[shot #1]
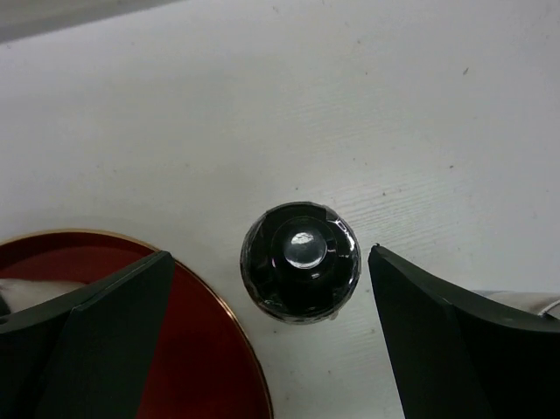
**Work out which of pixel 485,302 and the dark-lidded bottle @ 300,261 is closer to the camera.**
pixel 485,302

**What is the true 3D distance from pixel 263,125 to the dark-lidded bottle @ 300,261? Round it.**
around 17 centimeters

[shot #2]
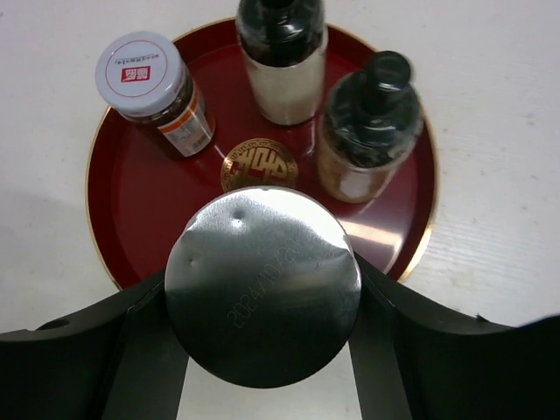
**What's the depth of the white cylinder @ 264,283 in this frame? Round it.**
around 10 centimeters

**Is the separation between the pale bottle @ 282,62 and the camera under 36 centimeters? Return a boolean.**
true

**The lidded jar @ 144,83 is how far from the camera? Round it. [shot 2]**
around 23 centimeters

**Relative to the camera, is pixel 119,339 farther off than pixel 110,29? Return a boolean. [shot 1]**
false

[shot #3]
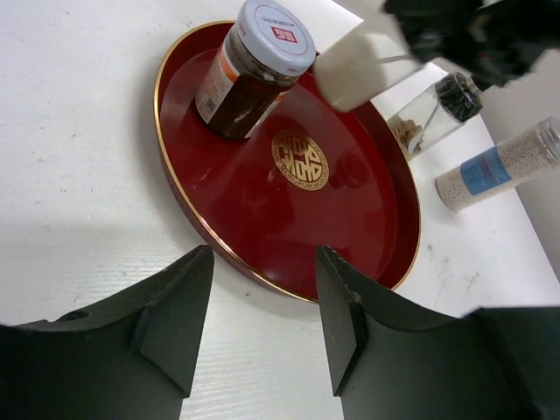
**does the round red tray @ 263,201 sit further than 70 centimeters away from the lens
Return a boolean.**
false

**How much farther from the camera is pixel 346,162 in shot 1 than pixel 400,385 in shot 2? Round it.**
21 centimeters

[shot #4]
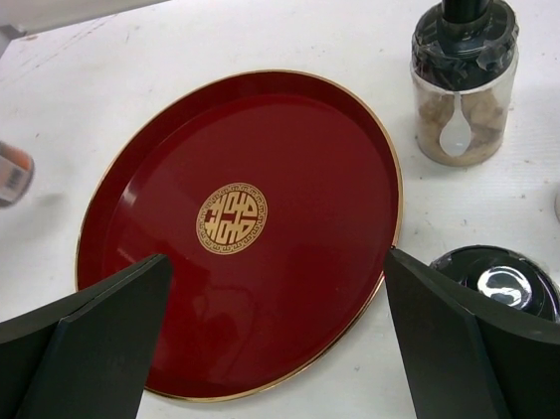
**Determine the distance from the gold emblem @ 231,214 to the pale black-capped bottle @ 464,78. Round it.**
around 21 centimeters

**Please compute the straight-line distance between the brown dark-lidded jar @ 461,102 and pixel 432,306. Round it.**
around 19 centimeters

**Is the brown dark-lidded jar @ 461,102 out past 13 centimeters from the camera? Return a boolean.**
true

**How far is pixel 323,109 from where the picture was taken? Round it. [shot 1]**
around 29 centimeters

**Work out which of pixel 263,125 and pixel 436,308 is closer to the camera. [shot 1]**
pixel 436,308

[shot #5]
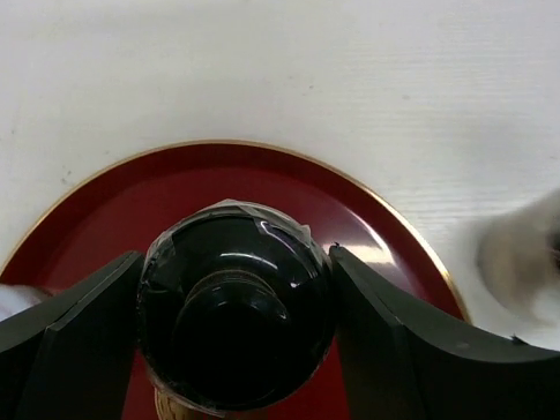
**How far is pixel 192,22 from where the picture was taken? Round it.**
around 32 centimeters

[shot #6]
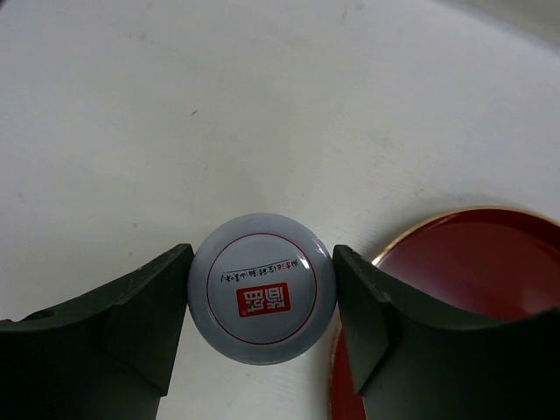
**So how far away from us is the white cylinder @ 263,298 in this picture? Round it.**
around 13 centimeters

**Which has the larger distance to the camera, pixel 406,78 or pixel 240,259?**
pixel 406,78

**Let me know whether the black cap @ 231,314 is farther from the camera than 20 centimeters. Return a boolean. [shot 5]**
false

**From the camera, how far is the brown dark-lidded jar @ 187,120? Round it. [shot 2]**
around 27 centimeters

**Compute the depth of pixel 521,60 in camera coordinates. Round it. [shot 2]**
around 32 centimeters

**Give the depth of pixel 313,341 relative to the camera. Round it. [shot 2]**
around 10 centimeters

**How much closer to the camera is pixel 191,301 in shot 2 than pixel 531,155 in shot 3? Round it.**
30 centimeters

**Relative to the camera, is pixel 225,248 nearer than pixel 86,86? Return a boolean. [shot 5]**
true

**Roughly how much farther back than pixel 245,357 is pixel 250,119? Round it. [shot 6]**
around 18 centimeters

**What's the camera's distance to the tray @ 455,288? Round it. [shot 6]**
around 30 centimeters

